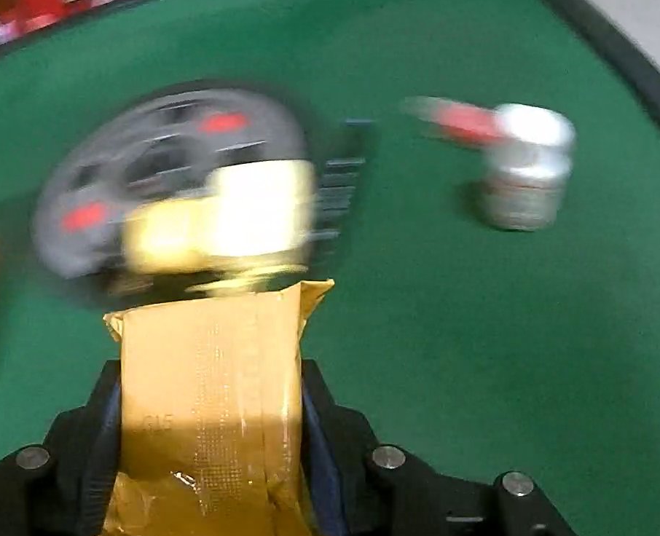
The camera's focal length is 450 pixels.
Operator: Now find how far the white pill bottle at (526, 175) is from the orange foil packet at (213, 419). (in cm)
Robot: 18.8
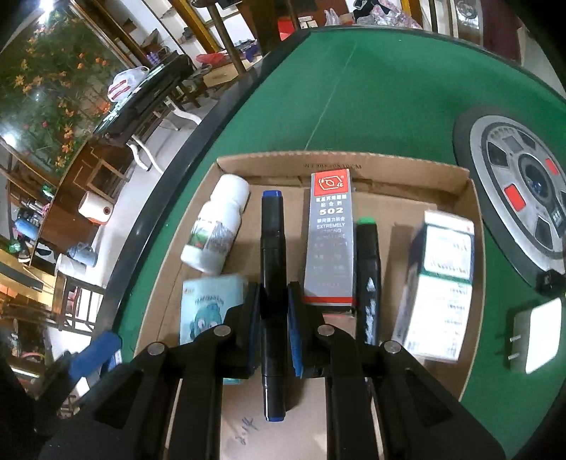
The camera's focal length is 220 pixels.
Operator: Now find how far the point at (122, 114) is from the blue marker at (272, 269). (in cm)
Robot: 139.0
